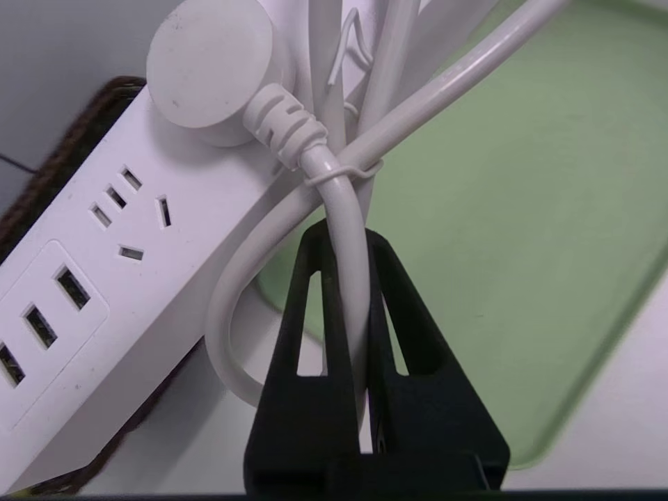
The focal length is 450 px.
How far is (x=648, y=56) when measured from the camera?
38.0cm

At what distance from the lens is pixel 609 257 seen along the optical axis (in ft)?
1.137

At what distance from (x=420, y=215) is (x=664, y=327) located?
0.192 m

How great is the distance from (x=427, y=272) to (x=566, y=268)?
104 millimetres

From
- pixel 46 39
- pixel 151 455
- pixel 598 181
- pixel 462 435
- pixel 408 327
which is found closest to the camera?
pixel 462 435

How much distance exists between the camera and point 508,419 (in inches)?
13.15

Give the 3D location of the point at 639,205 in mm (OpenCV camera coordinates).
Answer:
(232, -34, 352)

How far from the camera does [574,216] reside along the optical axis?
0.360 meters

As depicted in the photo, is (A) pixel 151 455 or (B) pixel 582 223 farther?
(A) pixel 151 455

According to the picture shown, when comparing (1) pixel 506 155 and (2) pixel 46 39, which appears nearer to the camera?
(2) pixel 46 39

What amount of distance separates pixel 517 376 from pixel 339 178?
27.4cm

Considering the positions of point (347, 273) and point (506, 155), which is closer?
point (347, 273)

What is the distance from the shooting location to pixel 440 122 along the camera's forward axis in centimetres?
40.6

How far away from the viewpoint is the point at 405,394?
0.102 m

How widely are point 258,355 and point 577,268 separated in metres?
0.267

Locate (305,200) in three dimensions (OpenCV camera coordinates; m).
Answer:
(-0.009, -0.016, 0.142)

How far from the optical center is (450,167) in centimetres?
39.3

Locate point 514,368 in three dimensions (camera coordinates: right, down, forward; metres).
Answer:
(0.135, 0.088, 0.342)

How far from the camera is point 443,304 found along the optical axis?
0.365 meters

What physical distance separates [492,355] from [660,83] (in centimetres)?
25.8

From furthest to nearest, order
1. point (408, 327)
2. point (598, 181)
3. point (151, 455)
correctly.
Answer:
point (151, 455)
point (598, 181)
point (408, 327)

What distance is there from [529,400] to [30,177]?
43.3cm

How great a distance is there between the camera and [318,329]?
397 millimetres
